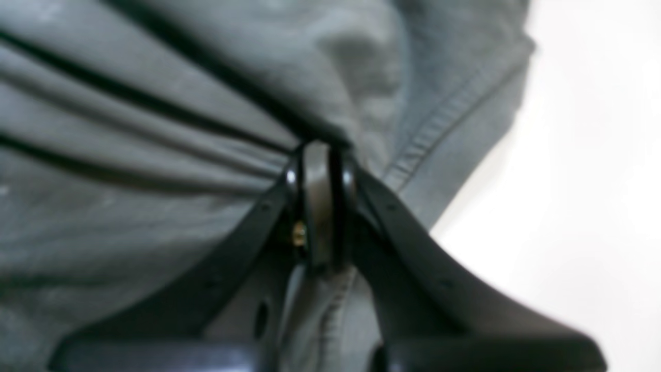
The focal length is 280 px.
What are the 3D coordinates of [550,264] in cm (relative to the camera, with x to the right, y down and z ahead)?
(9.9, 3.5, 12.7)

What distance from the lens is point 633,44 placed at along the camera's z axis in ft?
0.413

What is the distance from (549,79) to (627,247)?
0.086 m

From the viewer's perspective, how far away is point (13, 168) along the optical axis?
0.334 ft

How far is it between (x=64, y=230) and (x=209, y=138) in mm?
64

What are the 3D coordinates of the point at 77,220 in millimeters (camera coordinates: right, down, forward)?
(-96, 13, 106)

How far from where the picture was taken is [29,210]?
103mm

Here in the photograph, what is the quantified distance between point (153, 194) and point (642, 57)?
0.221 metres

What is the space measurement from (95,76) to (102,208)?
50 mm

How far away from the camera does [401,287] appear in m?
0.065

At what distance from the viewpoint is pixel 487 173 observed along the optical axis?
123 millimetres

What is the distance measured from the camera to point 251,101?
0.377ft

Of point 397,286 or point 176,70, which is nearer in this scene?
point 397,286

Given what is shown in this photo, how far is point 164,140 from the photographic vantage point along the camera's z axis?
0.110 m

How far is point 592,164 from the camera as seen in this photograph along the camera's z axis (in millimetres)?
127

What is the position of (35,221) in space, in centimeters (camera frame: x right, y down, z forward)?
(-11.0, 1.3, 10.4)

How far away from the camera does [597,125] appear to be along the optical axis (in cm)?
12.6

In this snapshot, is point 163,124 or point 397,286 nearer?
point 397,286

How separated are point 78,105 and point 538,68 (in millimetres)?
190

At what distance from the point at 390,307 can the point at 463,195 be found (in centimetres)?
7.0

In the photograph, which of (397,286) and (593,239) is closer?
(397,286)
